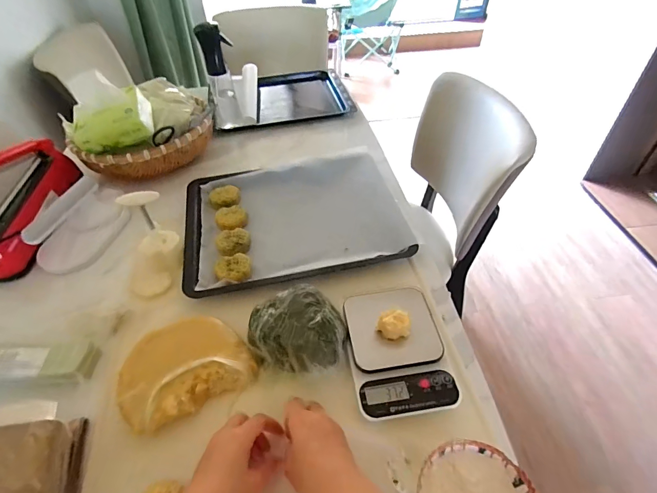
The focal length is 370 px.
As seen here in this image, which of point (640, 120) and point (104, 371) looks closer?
point (104, 371)

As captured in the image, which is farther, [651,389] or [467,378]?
[651,389]

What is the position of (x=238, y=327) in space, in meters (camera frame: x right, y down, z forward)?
(-0.140, 0.125, 0.580)

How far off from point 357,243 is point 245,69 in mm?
758

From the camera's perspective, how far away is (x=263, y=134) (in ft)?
3.217

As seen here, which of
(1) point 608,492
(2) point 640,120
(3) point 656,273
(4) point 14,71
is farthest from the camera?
(2) point 640,120

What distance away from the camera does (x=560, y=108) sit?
6.806ft

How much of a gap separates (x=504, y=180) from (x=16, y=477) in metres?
0.833

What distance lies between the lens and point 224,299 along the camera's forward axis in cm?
60.1

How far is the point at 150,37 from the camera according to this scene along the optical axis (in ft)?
5.215

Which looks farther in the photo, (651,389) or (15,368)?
(651,389)

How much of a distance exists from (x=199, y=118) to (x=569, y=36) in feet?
7.076

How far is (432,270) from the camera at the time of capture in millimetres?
629

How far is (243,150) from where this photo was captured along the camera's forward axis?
3.105ft

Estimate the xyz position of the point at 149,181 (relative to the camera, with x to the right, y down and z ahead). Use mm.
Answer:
(-409, -148, 854)

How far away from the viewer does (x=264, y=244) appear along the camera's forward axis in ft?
2.322

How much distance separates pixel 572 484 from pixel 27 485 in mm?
1266

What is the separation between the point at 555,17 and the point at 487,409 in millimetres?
2465

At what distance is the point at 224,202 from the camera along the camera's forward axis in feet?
2.414

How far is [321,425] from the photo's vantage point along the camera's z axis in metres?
0.402

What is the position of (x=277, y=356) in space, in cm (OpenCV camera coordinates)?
(-6.7, 14.6, 49.3)

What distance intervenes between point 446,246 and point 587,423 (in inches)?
26.38

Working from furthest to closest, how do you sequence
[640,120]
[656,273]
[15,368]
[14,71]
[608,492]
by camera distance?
[640,120] > [656,273] > [14,71] > [608,492] > [15,368]
